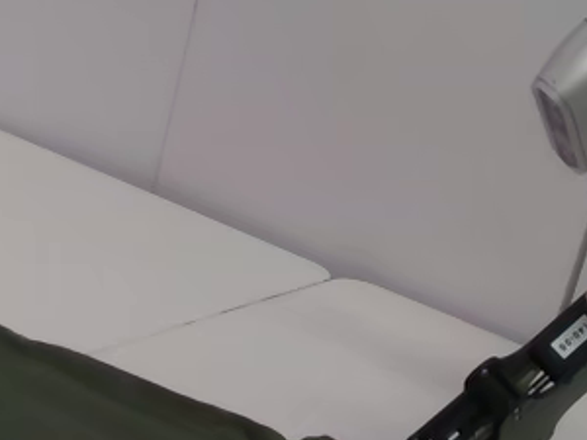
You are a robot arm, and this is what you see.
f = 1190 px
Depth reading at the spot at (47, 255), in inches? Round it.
approximately 32 inches

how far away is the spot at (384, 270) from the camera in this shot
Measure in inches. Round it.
approximately 37 inches

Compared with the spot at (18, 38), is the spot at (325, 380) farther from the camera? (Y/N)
N

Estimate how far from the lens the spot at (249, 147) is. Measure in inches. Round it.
approximately 38 inches

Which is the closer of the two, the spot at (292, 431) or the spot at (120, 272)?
the spot at (292, 431)

